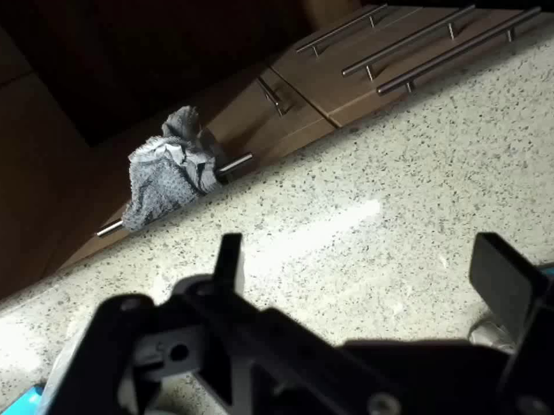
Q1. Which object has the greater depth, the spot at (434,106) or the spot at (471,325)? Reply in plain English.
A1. My answer is the spot at (471,325).

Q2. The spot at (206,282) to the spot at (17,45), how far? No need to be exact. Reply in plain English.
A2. That's roughly 133 cm.

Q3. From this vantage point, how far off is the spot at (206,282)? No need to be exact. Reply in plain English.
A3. It's 12 cm away.

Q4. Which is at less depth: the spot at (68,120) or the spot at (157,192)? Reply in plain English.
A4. The spot at (157,192) is in front.

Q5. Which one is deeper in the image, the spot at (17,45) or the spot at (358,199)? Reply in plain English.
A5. The spot at (17,45) is more distant.

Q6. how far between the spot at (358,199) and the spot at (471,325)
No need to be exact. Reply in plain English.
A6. About 26 cm, straight-line.

